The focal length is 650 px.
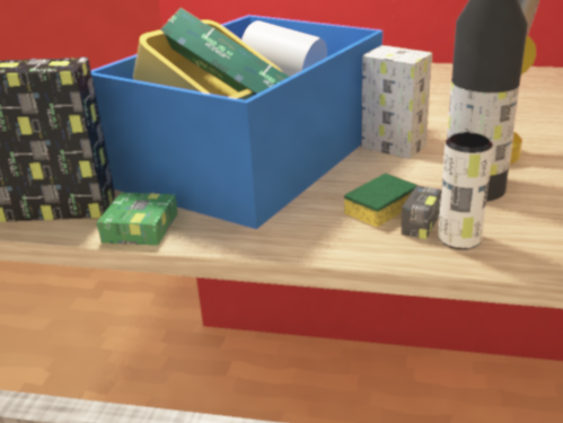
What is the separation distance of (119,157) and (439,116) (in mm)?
569

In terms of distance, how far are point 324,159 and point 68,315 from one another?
4.559 ft

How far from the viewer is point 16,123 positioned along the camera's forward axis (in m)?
0.817

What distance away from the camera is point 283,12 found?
1.465 meters

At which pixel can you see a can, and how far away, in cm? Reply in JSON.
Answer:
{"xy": [464, 190], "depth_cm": 72.3}

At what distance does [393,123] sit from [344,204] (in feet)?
0.685

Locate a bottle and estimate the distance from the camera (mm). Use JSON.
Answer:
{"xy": [489, 67], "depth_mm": 777}

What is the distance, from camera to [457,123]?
32.90 inches

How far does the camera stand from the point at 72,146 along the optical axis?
0.831 m

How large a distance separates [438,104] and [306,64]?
1.128 ft

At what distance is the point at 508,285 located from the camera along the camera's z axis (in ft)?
2.315

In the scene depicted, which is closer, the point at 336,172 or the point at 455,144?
the point at 455,144

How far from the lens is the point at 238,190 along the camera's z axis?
82.0cm

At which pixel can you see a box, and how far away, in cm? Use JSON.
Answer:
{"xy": [29, 138], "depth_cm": 82.6}

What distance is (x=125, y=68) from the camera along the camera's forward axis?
3.048 feet

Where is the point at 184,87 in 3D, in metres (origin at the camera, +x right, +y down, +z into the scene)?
(-0.122, -0.158, 0.832)

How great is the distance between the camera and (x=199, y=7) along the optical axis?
4.938 ft

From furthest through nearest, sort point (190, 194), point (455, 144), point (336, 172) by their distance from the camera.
1. point (336, 172)
2. point (190, 194)
3. point (455, 144)

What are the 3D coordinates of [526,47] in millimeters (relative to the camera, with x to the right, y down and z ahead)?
(341, -228, 878)

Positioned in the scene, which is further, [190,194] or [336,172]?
[336,172]
